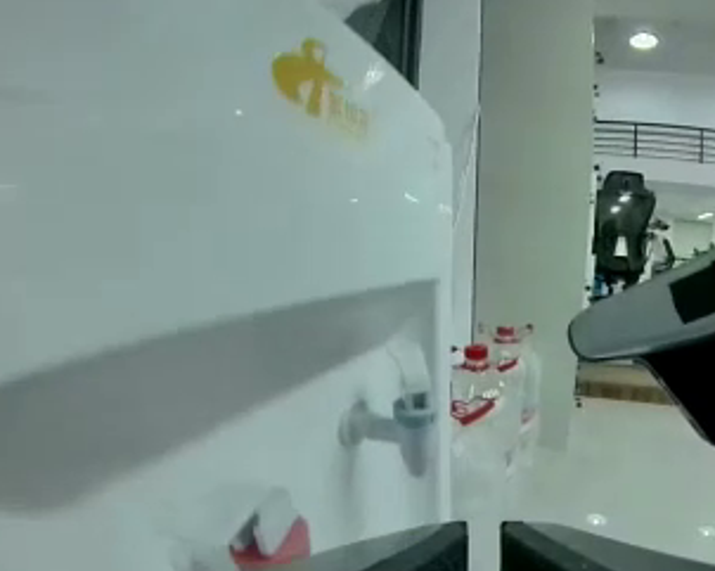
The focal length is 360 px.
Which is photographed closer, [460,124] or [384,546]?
[384,546]

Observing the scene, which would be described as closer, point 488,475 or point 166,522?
point 166,522

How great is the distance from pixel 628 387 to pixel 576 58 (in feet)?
5.923

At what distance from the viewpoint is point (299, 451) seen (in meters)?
0.185

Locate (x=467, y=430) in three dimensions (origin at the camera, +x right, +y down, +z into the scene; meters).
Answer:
(0.191, 0.263, 0.593)

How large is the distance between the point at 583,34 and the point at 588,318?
1.689 meters

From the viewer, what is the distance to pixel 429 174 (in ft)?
0.822

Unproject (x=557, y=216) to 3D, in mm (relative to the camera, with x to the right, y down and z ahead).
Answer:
(760, -300, 1261)

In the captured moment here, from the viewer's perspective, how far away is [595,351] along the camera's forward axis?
0.129 meters

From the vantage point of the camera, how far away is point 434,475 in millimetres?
280

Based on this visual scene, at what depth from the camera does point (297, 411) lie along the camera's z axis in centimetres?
18.5

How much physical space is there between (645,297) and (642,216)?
3.700m

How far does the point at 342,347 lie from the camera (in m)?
0.212

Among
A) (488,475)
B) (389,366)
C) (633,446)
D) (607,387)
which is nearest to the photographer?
(389,366)

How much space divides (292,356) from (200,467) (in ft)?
0.218

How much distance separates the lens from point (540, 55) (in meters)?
1.272

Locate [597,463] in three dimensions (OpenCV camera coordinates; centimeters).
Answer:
(101.1, 76.7, 117.6)

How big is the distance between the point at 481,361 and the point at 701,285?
2.921 ft

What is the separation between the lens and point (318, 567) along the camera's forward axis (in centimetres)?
7.4

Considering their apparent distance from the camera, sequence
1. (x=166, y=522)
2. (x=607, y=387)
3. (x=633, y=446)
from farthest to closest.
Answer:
1. (x=607, y=387)
2. (x=633, y=446)
3. (x=166, y=522)

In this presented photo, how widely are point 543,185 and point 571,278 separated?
1.288 ft

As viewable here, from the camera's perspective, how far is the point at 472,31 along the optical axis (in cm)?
141.1

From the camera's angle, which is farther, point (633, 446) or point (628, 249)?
point (628, 249)
